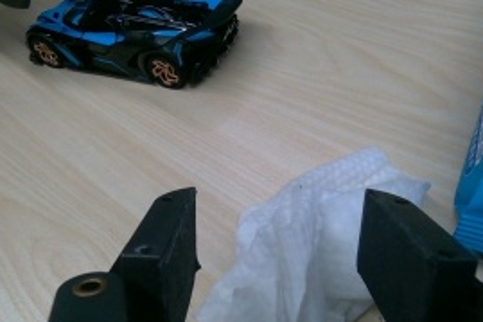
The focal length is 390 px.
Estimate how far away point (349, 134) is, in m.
0.181
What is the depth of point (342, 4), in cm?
24.8
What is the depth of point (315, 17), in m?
0.243
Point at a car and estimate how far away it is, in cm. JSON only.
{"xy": [139, 31], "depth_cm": 21.5}
